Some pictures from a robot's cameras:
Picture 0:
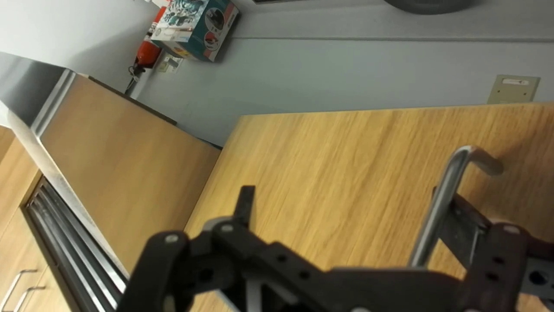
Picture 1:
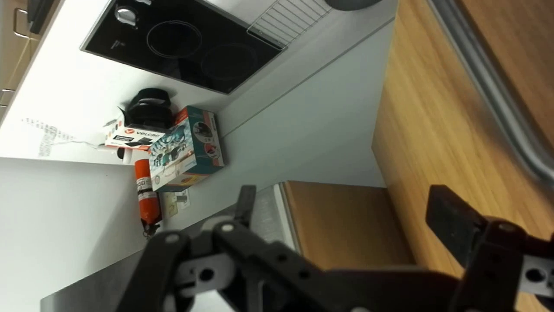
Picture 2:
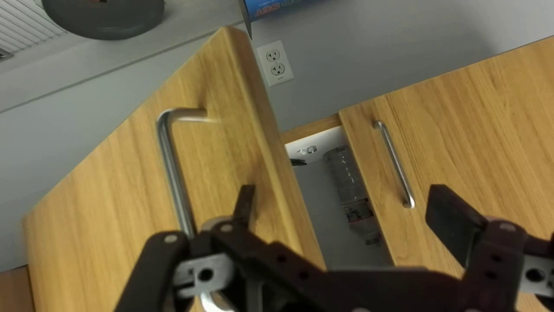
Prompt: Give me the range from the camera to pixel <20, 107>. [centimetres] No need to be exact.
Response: 91 cm.

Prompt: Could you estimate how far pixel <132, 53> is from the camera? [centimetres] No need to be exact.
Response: 88 cm.

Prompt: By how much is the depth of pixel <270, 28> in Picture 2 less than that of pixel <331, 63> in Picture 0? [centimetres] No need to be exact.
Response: 13 cm.

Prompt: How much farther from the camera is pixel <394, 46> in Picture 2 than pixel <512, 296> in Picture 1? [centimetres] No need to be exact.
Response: 70 cm.

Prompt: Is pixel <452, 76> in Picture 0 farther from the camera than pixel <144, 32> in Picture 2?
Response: Nope.

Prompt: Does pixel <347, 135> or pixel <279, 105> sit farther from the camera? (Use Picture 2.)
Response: Pixel <279, 105>.

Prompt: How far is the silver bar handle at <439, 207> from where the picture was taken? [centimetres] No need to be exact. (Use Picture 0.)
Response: 15 cm.

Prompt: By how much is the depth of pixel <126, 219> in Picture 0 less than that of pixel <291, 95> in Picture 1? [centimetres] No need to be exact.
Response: 68 cm.

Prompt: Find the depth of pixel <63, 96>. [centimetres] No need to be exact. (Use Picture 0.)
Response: 35 cm.

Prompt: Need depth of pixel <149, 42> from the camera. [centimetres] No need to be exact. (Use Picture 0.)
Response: 159 cm.

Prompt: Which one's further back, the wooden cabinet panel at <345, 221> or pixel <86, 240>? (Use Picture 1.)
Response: Pixel <86, 240>.

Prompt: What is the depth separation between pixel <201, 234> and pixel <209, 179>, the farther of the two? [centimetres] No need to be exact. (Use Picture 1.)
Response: 125 cm.

